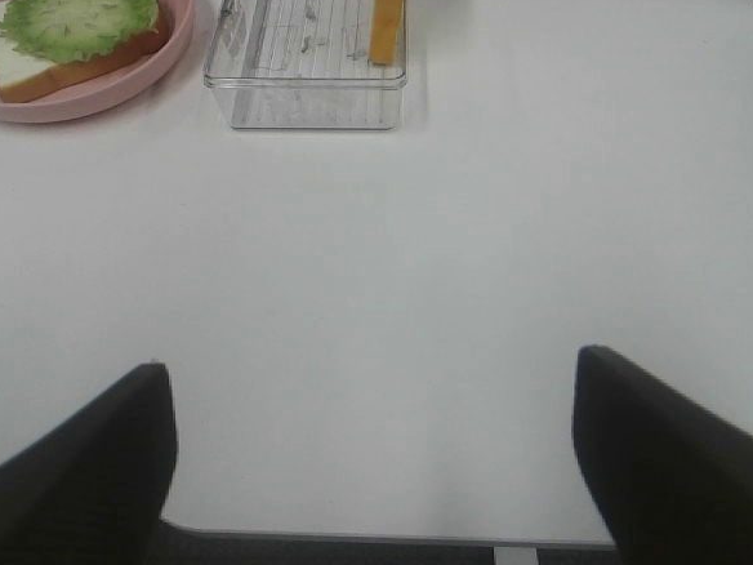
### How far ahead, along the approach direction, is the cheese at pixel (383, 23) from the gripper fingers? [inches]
14.6

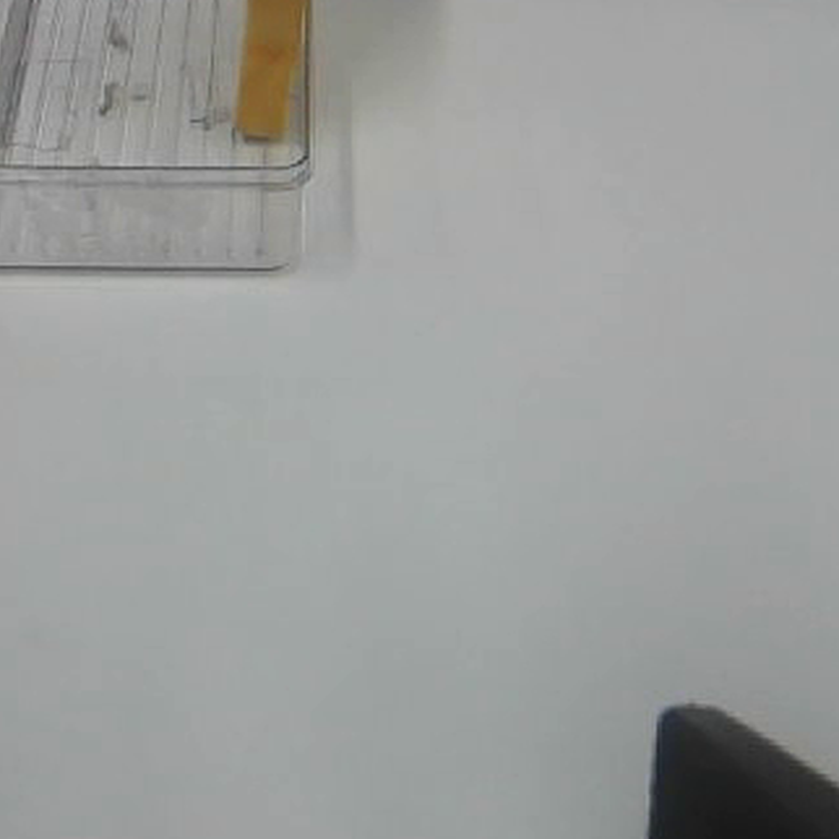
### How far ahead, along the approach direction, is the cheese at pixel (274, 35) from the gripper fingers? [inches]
14.4

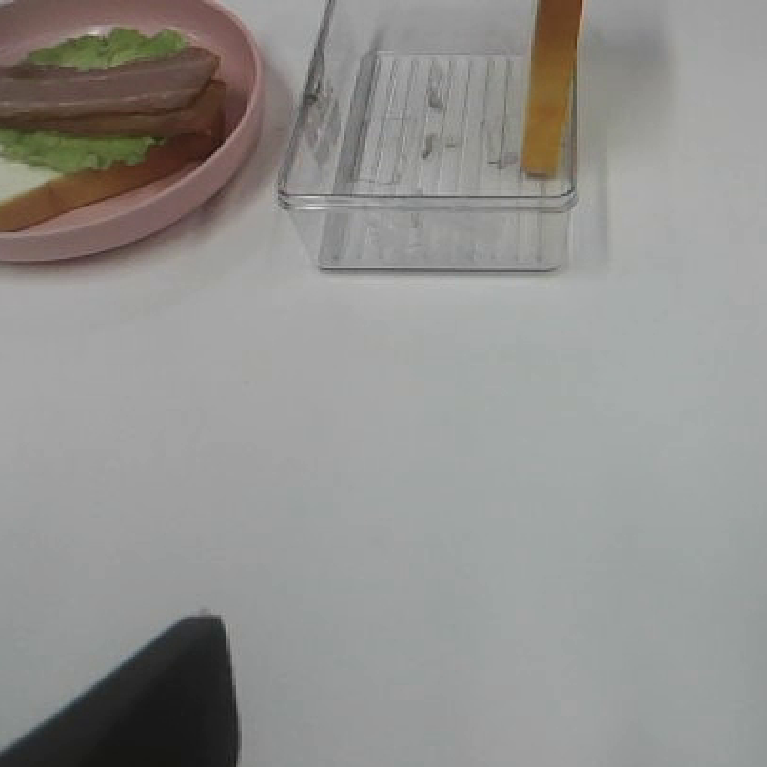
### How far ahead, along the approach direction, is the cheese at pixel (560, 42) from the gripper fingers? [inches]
13.8

